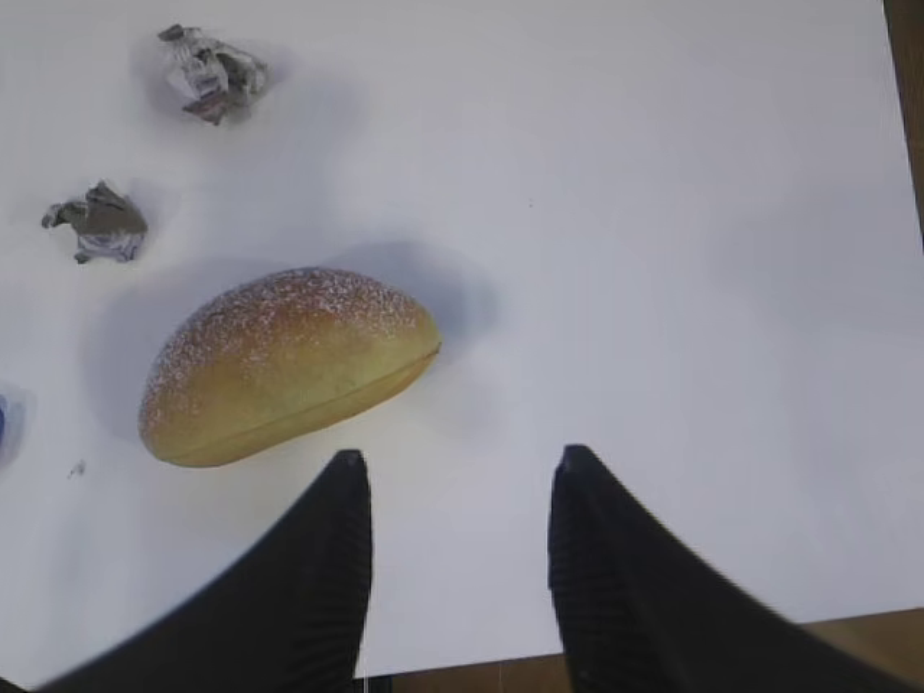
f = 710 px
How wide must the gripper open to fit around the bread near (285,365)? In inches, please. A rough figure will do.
around 2 in
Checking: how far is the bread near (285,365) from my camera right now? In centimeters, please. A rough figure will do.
around 25 cm
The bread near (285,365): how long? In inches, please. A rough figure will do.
around 4 in
